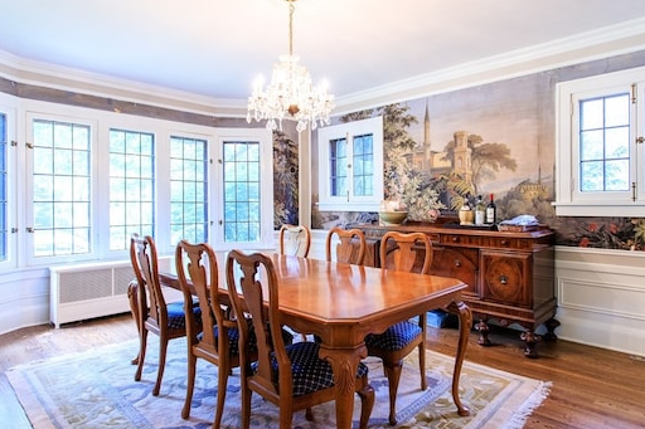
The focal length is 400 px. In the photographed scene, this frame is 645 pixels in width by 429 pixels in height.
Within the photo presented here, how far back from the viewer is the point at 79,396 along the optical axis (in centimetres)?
272

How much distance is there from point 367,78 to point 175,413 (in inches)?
147

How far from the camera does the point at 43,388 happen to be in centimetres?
285

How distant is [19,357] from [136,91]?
3.03 meters

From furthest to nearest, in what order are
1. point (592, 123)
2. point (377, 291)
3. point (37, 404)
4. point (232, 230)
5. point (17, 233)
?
1. point (232, 230)
2. point (17, 233)
3. point (592, 123)
4. point (37, 404)
5. point (377, 291)

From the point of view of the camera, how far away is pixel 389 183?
15.9 ft

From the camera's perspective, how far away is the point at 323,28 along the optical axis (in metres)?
3.25

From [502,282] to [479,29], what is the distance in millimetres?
2111

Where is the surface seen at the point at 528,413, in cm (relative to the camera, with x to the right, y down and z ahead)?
(123, 119, 233)

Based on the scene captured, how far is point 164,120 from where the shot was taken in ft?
17.0

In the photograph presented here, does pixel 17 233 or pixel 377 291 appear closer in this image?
pixel 377 291

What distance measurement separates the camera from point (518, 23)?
309 cm

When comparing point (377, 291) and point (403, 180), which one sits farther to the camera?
point (403, 180)

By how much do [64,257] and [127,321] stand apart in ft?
3.20

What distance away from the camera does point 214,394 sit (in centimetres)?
270

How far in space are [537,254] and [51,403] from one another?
11.8ft

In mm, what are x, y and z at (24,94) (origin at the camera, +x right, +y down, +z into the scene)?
(-2985, -1208, 4243)

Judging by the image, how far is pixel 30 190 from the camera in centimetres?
429

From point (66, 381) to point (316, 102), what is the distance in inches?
103

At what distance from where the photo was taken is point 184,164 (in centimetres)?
541

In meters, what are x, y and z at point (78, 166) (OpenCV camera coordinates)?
(-2.68, -0.53, 4.64)

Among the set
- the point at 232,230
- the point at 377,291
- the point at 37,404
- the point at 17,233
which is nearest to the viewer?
the point at 377,291

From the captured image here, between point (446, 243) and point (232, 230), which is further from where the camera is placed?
point (232, 230)
